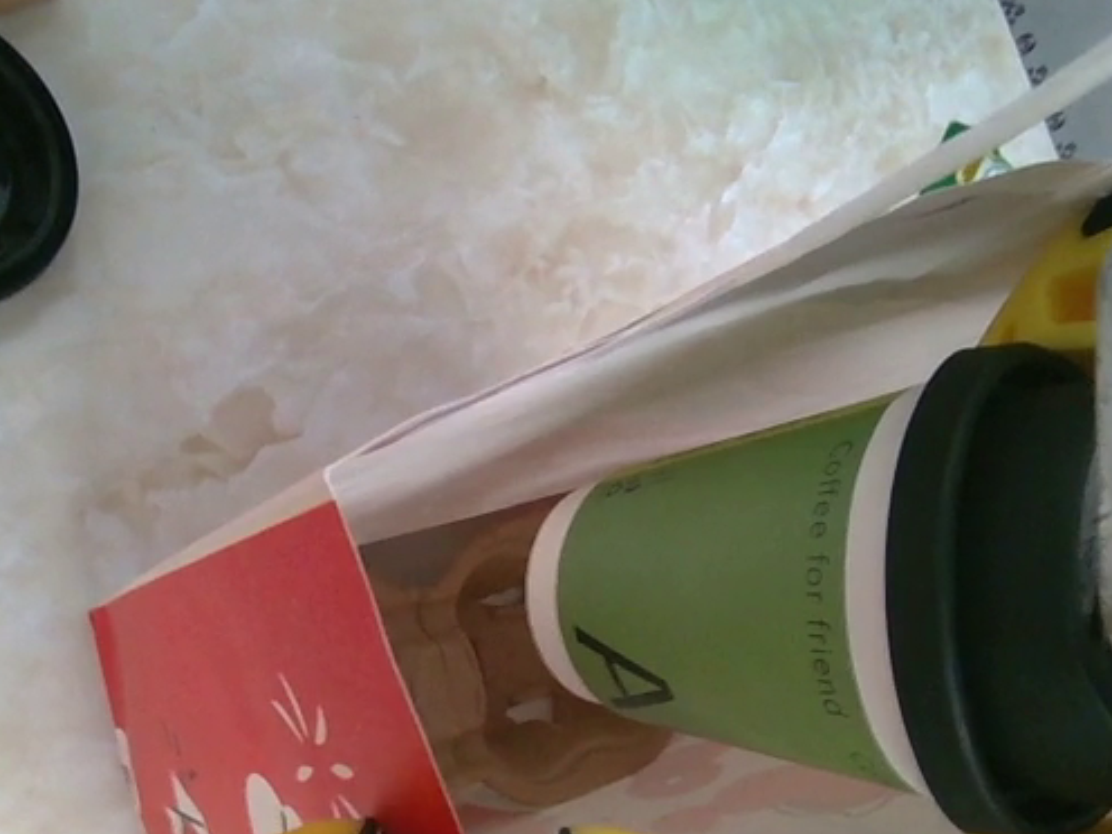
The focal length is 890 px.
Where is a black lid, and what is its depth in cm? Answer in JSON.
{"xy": [1039, 731], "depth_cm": 12.6}
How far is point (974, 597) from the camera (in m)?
0.129
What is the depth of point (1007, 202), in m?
0.150
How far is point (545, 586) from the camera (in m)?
0.215
